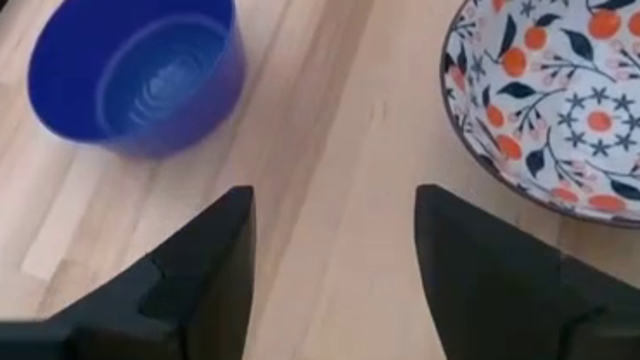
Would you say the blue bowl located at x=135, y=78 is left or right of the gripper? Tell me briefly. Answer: That's left.
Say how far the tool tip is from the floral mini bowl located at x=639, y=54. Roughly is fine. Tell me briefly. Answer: Roughly 0.19m.
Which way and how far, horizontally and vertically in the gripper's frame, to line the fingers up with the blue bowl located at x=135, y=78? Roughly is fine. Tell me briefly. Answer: Move the gripper 0.10m to the left and 0.04m down.
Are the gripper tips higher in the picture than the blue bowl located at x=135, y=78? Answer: No.
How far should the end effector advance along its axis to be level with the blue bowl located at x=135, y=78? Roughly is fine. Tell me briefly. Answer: About 0.22m along the axis.
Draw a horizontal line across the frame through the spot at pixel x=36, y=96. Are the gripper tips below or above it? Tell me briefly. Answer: The gripper tips appear below the spot at pixel x=36, y=96 in the frame.
